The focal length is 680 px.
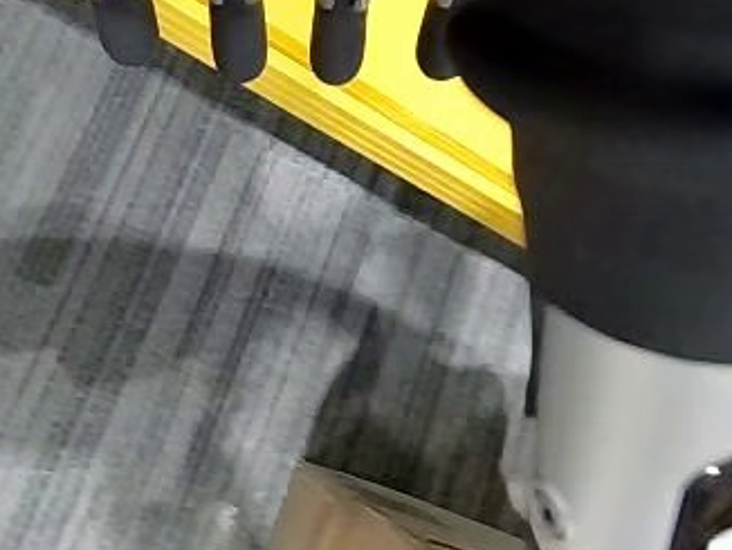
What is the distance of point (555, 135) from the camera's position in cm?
7.8

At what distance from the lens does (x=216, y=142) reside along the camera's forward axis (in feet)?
1.997

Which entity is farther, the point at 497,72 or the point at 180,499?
the point at 180,499

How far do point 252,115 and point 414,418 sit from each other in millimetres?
339

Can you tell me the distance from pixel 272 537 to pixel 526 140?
63.0 cm

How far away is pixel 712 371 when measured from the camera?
0.318ft

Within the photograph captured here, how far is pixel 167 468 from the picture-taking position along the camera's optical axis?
0.602 m

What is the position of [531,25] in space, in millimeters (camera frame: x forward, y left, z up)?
(73, -18, 27)

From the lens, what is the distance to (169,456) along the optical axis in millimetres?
603

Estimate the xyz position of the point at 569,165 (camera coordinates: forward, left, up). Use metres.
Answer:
(0.081, -0.024, 0.013)

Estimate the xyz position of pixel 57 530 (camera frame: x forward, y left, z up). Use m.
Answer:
(0.569, 0.261, -0.215)

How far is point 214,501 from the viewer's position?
24.29 inches

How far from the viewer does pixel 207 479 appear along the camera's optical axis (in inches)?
24.20

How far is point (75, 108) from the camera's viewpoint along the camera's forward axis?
22.14 inches

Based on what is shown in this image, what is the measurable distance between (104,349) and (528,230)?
1.799ft

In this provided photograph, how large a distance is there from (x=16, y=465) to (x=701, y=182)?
60.5 centimetres

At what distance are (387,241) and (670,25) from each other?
24.15 inches

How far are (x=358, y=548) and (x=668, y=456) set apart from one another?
508mm

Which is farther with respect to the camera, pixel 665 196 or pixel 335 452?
pixel 335 452

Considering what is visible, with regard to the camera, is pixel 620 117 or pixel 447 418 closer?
pixel 620 117

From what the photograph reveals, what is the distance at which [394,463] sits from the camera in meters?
0.691
